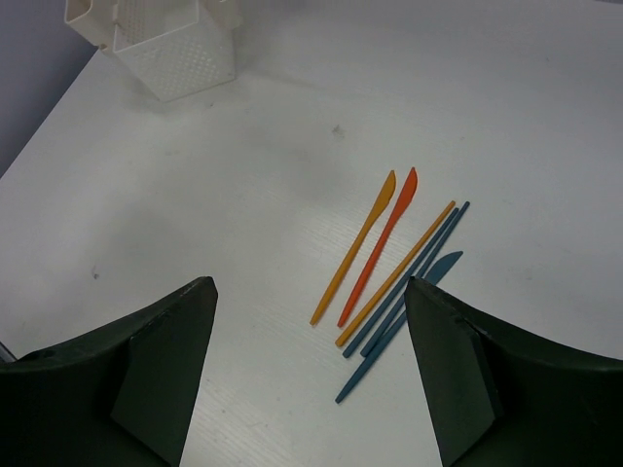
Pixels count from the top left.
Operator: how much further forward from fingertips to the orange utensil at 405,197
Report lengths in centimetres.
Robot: 21.4 centimetres.
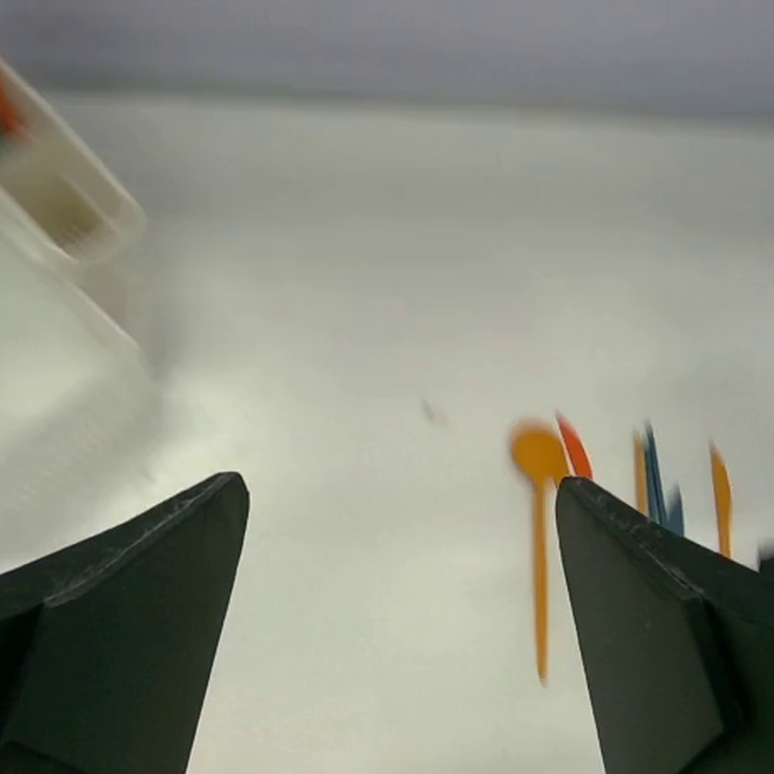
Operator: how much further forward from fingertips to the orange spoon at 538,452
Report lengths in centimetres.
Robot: 20.8 centimetres.
